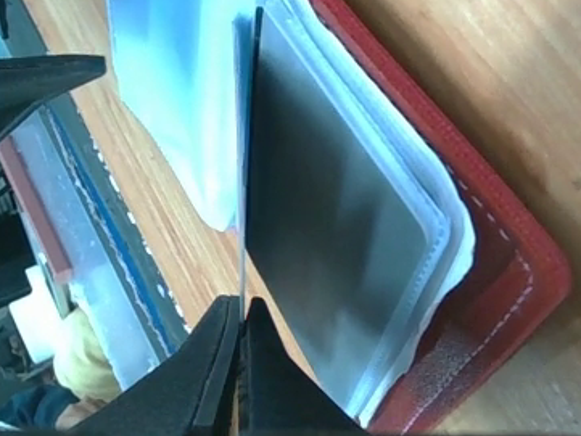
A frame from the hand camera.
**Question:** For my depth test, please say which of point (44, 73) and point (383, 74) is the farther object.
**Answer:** Point (44, 73).

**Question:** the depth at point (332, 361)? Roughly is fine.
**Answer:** 15 cm.

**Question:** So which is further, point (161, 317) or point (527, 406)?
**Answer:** Point (161, 317).

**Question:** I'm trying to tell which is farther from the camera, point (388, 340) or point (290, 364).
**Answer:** Point (388, 340).

